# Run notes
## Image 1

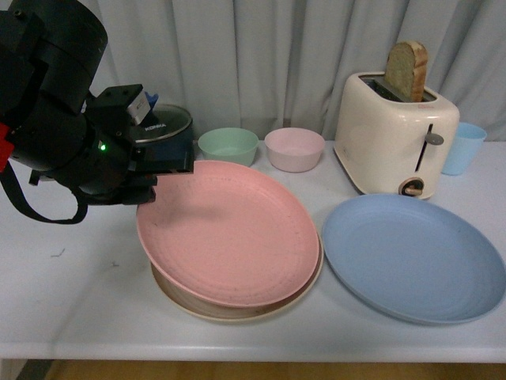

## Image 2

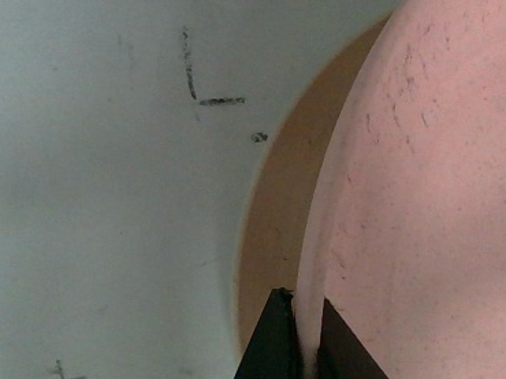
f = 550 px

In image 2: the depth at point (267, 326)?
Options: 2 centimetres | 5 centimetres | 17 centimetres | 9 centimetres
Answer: 9 centimetres
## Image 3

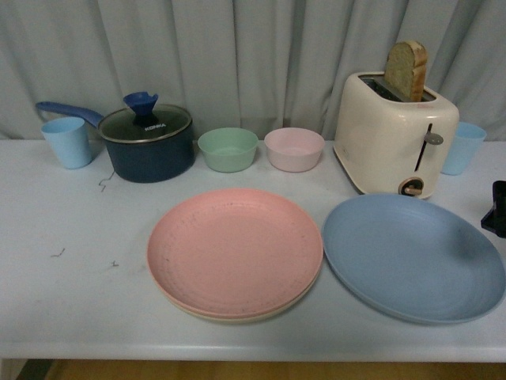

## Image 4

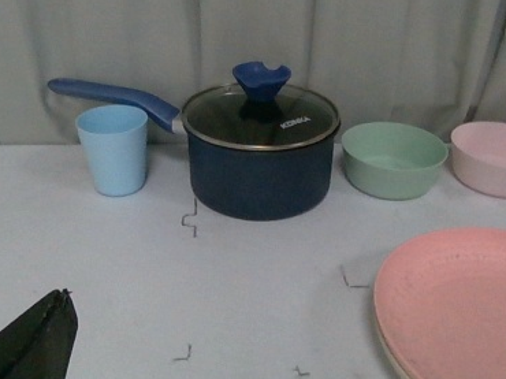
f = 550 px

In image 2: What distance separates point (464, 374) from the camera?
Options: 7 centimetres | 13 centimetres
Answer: 13 centimetres
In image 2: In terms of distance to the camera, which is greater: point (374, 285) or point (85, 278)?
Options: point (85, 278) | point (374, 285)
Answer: point (85, 278)
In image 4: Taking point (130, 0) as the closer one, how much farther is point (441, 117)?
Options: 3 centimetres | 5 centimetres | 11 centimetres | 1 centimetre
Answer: 11 centimetres
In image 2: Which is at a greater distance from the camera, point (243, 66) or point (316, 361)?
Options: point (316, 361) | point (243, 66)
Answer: point (243, 66)
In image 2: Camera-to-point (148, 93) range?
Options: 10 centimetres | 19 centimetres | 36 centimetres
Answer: 19 centimetres
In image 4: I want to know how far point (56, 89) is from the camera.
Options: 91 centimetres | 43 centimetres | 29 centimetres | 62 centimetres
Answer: 62 centimetres
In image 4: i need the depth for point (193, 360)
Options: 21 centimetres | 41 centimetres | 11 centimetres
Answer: 41 centimetres
